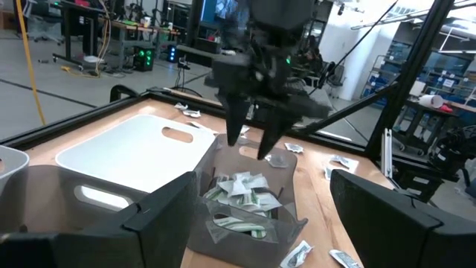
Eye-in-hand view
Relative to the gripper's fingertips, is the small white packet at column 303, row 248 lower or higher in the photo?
lower
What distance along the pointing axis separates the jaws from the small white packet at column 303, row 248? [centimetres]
14.6
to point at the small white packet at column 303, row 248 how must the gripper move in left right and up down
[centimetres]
7.1 to the right and 18.7 down
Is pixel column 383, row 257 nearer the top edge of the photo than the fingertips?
no
